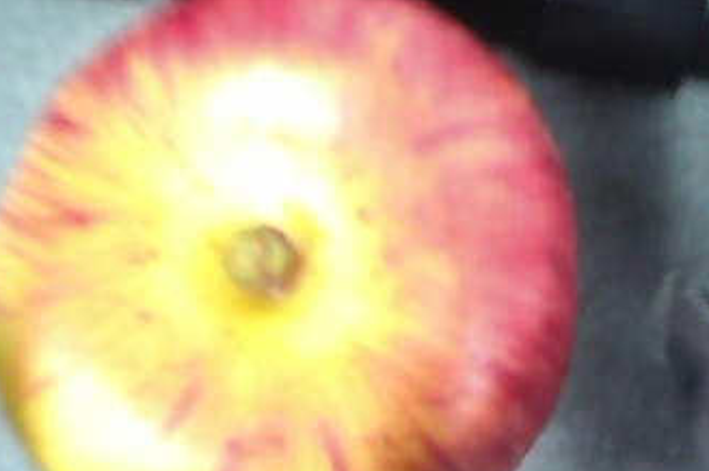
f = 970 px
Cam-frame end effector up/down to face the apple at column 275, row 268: up
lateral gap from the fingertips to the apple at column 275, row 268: left: 0.6 centimetres
